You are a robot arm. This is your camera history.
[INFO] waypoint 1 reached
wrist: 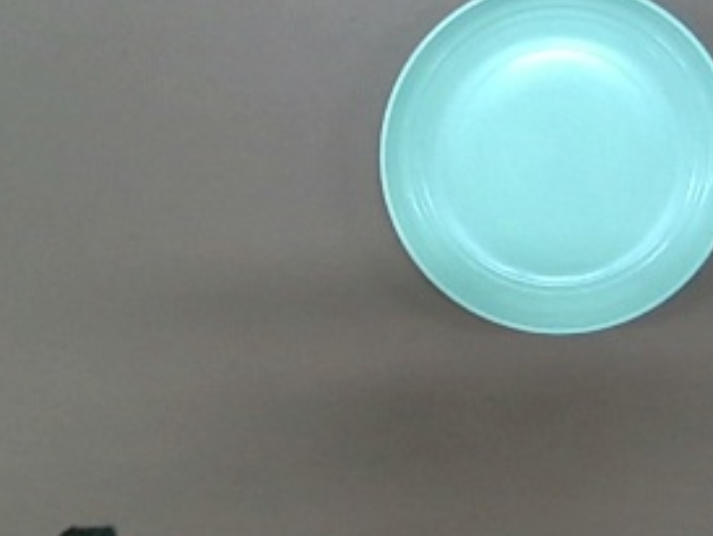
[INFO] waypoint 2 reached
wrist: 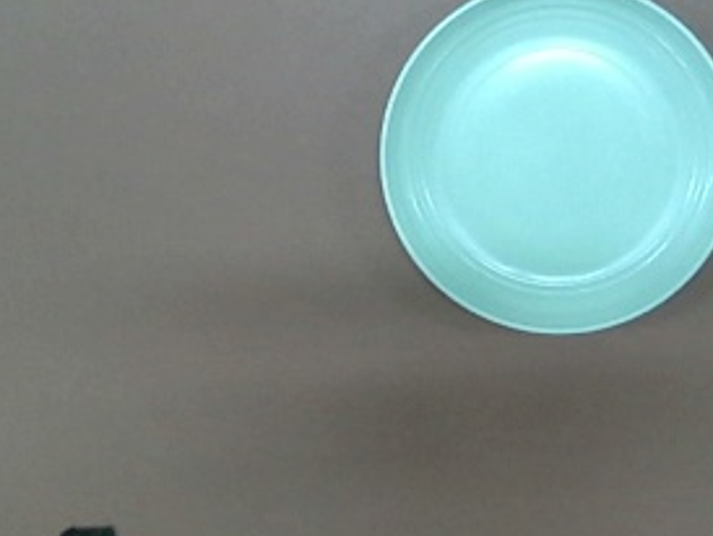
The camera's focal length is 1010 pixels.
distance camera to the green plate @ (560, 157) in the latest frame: 57.0 cm
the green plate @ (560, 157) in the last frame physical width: 19.7 cm
